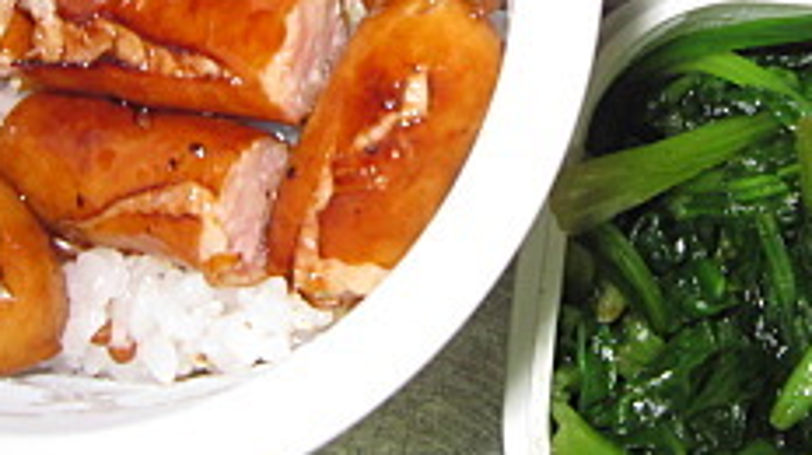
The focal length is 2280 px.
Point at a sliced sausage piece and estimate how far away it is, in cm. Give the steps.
Pixel: (183, 33)
Edges: (29, 15), (337, 47)
Span in pixels = sqrt((337 - 29)^2 + (47 - 15)^2) = 310 px
Actual span ≈ 3.6 cm
Depth = focal length * actual span / span in pixels = 2280 * 3.6 / 310 = 26.5 cm
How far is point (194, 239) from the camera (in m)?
0.263
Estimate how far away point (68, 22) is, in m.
0.273
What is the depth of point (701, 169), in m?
0.316
